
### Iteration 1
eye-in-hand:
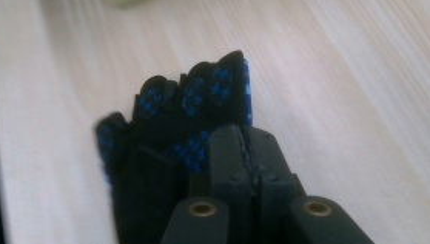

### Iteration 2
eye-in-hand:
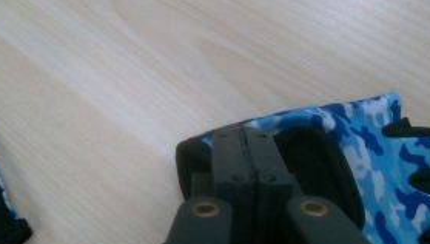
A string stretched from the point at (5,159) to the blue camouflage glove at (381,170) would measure one hundred seventy-two millimetres.
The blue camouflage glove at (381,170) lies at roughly one hundred forty-three millimetres from the camera.
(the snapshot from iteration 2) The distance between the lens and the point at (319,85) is one hundred seventy-nine millimetres.
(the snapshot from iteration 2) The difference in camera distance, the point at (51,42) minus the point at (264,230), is one hundred eight millimetres.
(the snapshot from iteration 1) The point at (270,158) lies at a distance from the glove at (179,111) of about eighty-three millimetres.
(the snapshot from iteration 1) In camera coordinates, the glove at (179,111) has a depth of one hundred sixty-five millimetres.
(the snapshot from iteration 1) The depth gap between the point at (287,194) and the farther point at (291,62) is one hundred four millimetres.
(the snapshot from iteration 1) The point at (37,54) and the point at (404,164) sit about two hundred eight millimetres from each other.
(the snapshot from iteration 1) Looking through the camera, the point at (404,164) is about one hundred fifty-six millimetres away.
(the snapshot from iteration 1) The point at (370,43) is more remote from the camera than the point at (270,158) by ninety-two millimetres.
